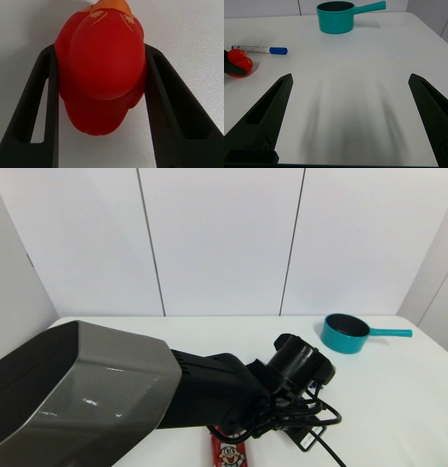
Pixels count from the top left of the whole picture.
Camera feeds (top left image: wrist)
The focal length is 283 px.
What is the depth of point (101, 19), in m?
0.095
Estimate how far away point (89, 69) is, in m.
0.094
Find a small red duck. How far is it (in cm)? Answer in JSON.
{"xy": [101, 67], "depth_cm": 9.3}
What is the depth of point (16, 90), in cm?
13.3
